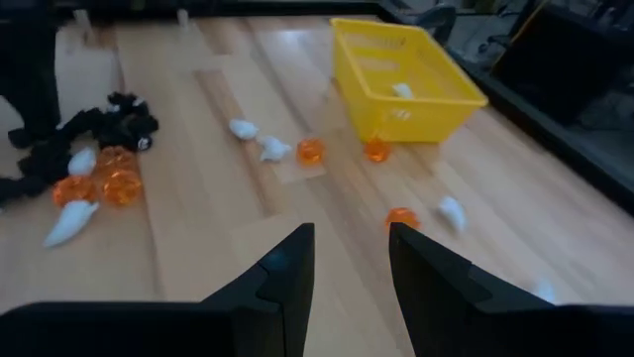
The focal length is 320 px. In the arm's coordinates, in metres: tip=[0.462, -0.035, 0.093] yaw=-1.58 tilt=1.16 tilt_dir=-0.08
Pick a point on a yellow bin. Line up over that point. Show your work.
Yellow bin: pixel (388, 55)
Going straight down, the gripper lands at: (311, 340)
Gap right in the picture: about 0.079 m
Gap up in the picture: about 0.311 m
Picture right, in the arm's axes = (cos(yaw), sin(yaw)) = (cos(-1.58), sin(-1.58)) = (-0.009, -1.000)
Picture up, in the arm's axes = (-sin(yaw), cos(yaw)) = (1.000, -0.009)
Move = gap right * picture right + gap up * picture up = 0.079 * (-0.009, -1.000) + 0.311 * (1.000, -0.009) = (0.310, -0.082) m
Target = tip + move = (0.462, -0.035) + (0.310, -0.082) = (0.772, -0.117) m
Length of the move = sqrt(0.310^2 + (-0.082)^2) = 0.321 m
Already lined up (within 0.02 m)? 0.321 >= 0.02, so no
